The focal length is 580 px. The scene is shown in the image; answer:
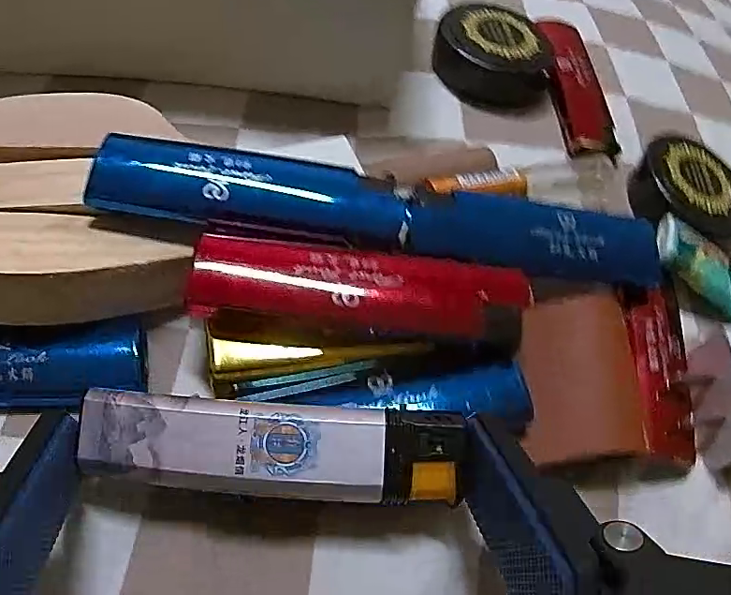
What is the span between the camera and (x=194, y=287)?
0.124 metres

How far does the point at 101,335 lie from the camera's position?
0.420ft

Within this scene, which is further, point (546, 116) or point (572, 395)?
point (546, 116)

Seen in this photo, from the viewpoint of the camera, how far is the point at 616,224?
0.158 meters

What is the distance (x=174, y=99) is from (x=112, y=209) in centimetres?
7.3

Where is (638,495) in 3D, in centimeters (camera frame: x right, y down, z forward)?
(7.4, 5.2, 13.5)

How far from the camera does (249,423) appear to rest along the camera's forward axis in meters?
0.109

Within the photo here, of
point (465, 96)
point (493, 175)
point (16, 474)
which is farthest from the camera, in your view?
point (465, 96)

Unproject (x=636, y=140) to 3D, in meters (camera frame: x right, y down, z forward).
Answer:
(0.113, -0.062, 0.213)

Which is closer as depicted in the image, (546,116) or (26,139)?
(26,139)

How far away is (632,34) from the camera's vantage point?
25.8 centimetres

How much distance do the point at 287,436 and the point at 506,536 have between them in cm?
4.6

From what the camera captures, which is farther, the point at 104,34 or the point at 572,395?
the point at 104,34

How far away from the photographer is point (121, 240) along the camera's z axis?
133mm

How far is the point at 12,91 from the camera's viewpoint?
0.586 ft

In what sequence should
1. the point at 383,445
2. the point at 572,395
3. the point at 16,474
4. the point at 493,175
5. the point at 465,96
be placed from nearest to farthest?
the point at 16,474 → the point at 383,445 → the point at 572,395 → the point at 493,175 → the point at 465,96

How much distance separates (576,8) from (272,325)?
24.1 centimetres

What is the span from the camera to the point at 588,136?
19.7 cm

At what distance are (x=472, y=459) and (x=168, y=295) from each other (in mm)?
82

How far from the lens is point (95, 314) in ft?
0.416

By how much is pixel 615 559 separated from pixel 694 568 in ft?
0.051

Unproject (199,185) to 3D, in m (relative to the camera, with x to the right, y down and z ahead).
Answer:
(-0.040, -0.027, 0.134)

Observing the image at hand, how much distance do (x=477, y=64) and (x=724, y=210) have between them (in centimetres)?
10.6
